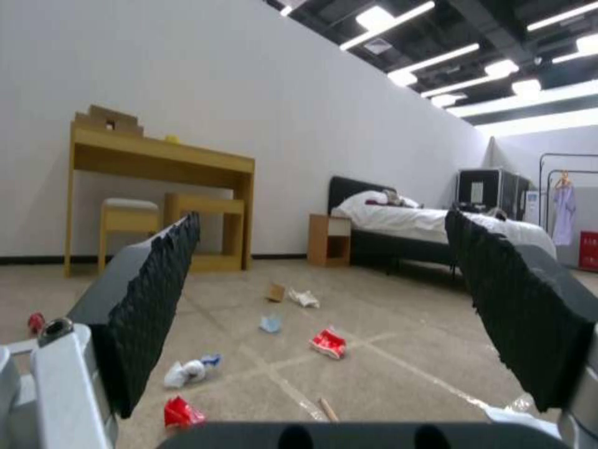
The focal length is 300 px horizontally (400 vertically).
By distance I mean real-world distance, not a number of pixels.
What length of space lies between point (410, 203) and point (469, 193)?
8.632 ft

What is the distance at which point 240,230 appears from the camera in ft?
9.025

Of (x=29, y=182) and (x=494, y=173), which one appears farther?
(x=494, y=173)

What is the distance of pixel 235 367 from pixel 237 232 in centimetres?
170.3

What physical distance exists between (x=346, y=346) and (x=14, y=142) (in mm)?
2477

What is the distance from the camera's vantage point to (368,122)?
430.5 cm

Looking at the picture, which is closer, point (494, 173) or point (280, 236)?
point (280, 236)

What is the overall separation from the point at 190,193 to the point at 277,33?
1.634 m

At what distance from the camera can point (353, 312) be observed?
6.258 ft

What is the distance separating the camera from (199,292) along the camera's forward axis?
196.7 cm

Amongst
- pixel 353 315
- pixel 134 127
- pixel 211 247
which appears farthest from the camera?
pixel 211 247

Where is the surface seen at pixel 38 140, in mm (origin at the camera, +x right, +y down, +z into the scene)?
(-1905, -456, 2181)

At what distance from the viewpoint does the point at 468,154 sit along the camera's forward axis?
6.233 m

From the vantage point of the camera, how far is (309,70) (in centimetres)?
361.2

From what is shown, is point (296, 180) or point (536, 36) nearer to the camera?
point (296, 180)

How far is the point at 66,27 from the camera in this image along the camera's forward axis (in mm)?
2239

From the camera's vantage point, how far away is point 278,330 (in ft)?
4.911

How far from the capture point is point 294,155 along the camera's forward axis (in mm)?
3556

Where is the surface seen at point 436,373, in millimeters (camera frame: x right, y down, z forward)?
(551, 453, 1222)

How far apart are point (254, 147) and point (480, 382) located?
2598mm

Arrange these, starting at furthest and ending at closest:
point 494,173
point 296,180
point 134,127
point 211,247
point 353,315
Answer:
point 494,173
point 296,180
point 211,247
point 134,127
point 353,315

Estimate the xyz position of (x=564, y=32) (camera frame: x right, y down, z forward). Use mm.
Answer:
(5110, -2783, 5897)

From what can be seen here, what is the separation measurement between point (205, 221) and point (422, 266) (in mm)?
2745
